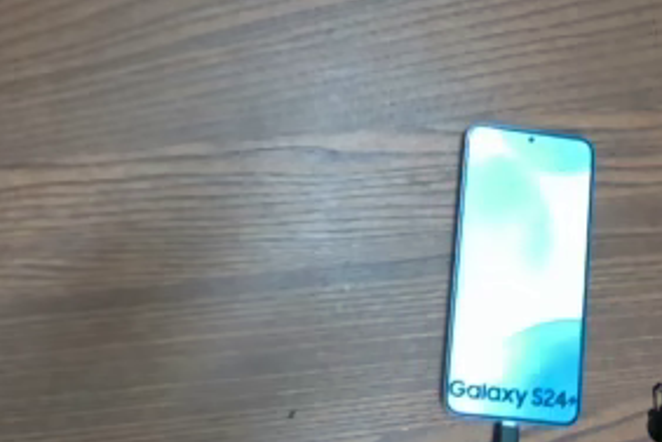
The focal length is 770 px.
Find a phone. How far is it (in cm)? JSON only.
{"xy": [515, 344], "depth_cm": 41.3}
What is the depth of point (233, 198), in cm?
41.7
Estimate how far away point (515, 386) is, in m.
0.409
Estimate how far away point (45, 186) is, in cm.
40.7
